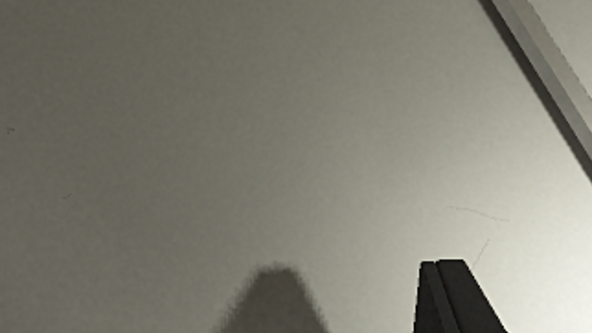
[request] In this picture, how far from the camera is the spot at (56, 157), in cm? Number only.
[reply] 19.6
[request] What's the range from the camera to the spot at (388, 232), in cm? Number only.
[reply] 19.7
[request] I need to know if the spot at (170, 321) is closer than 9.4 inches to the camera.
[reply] Yes.
